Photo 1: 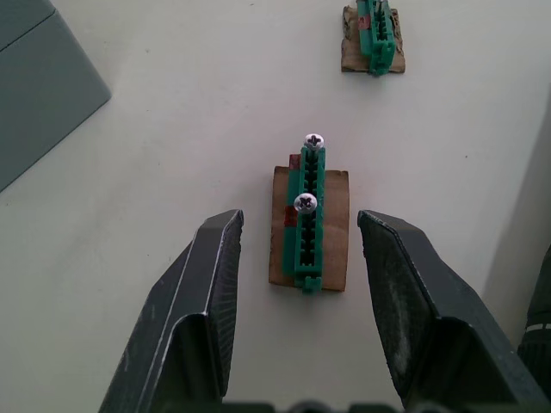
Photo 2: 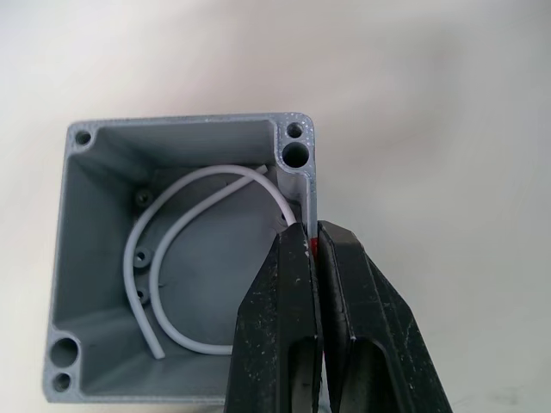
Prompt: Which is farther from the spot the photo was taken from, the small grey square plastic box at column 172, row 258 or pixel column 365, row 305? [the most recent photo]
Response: The small grey square plastic box at column 172, row 258.

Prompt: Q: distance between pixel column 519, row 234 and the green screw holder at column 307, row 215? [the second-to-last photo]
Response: 79 millimeters.

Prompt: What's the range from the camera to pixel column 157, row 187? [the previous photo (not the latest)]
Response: 137 millimeters.

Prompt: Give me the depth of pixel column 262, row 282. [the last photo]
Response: 70 millimeters.

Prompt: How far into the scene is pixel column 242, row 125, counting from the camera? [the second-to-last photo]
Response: 147 millimeters.

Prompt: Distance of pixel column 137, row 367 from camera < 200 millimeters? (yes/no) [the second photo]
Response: Yes.

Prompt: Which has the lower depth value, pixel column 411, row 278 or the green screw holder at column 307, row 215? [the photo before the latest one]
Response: Pixel column 411, row 278.

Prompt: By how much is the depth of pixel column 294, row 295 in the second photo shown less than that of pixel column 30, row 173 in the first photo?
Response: 82 millimeters.

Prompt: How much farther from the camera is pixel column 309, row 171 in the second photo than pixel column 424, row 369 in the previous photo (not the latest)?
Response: 26 millimeters.

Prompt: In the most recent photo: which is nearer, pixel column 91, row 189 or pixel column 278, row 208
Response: Pixel column 91, row 189.

